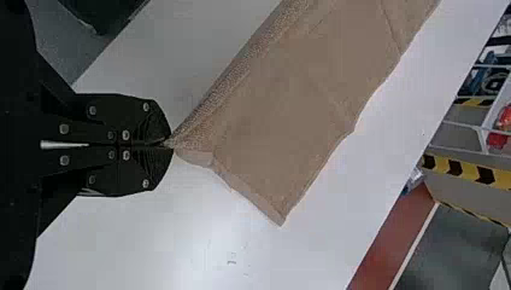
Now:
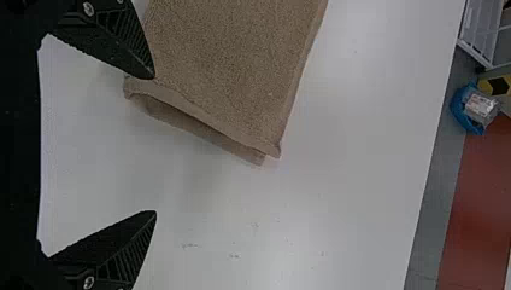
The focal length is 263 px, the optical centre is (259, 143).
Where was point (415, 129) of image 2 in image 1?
[376, 212]
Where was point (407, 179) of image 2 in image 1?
[360, 243]
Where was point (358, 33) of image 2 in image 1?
[369, 143]
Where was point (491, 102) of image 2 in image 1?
[419, 172]
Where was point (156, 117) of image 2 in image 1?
[242, 178]
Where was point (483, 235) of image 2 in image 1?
[376, 271]
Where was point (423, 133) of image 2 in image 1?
[380, 215]
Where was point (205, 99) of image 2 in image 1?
[275, 174]
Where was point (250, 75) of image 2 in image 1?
[302, 161]
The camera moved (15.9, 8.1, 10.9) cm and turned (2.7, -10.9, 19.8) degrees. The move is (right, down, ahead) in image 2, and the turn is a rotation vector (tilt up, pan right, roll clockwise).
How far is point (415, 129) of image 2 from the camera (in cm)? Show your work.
Same point in image 1: (376, 212)
Lens distortion: small
Without the rotation = (376, 212) rotated by (-2.7, 10.9, -19.8) degrees = (465, 175)
Parallax in x = 465 - 415 = 50 px
Pixels from centre = 465 - 259 = 206 px
Depth = (focal length * move right - pixels from centre * move ahead) / parallax = (263 * 15.9 - 206 * 10.9) / 50 = (4181.7 - 2245.4) / 50 = 1936.3 / 50 = 38.7 cm
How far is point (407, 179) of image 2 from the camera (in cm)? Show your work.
Same point in image 1: (360, 243)
Lens distortion: small
Without the rotation = (360, 243) rotated by (-2.7, 10.9, -19.8) degrees = (460, 214)
Parallax in x = 460 - 407 = 53 px
Pixels from centre = 460 - 259 = 201 px
Depth = (focal length * move right - pixels from centre * move ahead) / parallax = (263 * 15.9 - 201 * 10.9) / 53 = (4181.7 - 2190.9) / 53 = 1990.8 / 53 = 37.6 cm
